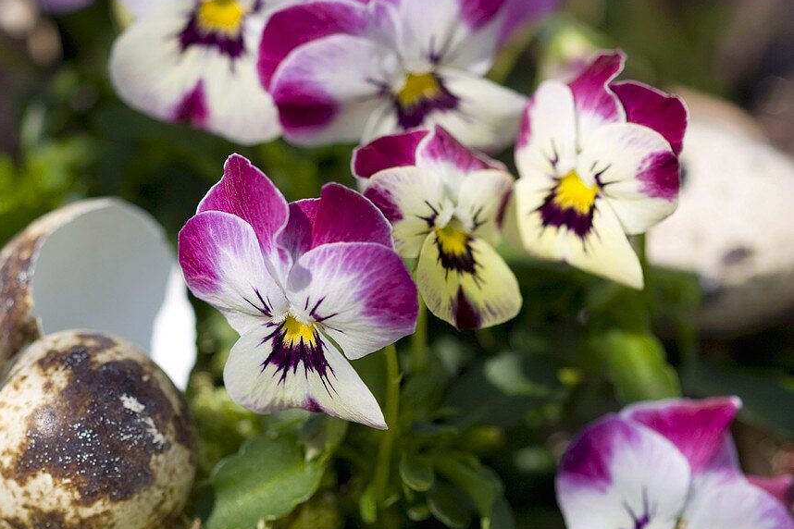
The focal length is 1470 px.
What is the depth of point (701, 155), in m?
0.25
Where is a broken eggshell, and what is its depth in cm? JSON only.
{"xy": [92, 288], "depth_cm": 20.5}
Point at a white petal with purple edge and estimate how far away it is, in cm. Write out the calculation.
Pixel: (297, 378)
Edges: (228, 358), (378, 406)
Apparent size = √((378 − 228)² + (406 − 358)²) = 157 px
Actual size ≈ 1.8 cm
Depth = focal length × actual size / apparent size = 1470 × 1.8 / 157 = 16.9 cm
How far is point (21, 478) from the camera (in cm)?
17.4
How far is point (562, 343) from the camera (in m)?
0.21
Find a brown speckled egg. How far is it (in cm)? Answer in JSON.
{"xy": [85, 446], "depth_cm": 17.4}
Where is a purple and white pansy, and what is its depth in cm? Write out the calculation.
Pixel: (297, 291)
Edges: (226, 161), (378, 428)
Apparent size = √((378 − 226)² + (428 − 161)²) = 307 px
Actual size ≈ 3.4 cm
Depth = focal length × actual size / apparent size = 1470 × 3.4 / 307 = 16.3 cm
